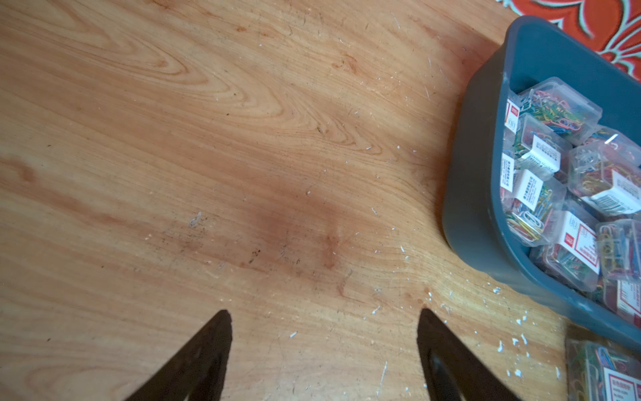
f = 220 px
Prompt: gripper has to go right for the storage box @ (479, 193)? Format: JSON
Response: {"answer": true}

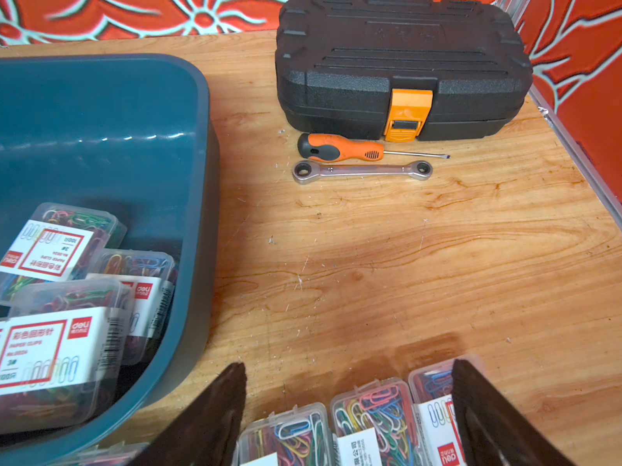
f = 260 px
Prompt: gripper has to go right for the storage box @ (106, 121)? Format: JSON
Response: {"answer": false}

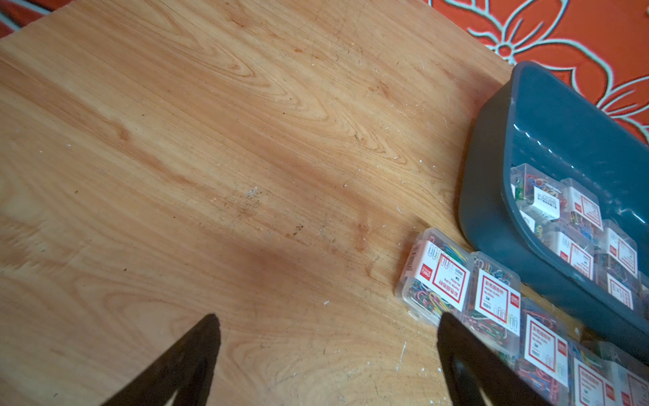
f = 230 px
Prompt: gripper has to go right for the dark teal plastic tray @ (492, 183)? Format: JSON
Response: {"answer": true}

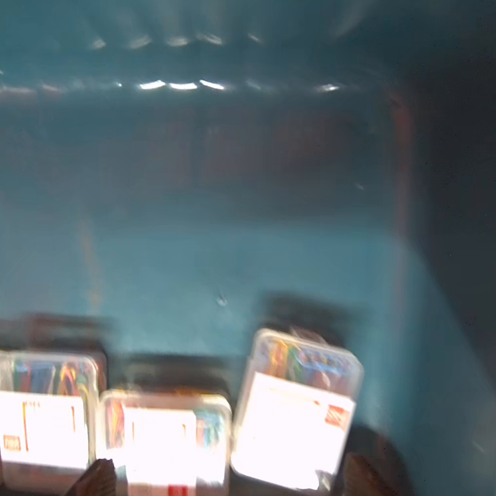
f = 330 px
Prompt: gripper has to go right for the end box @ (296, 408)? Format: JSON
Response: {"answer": true}

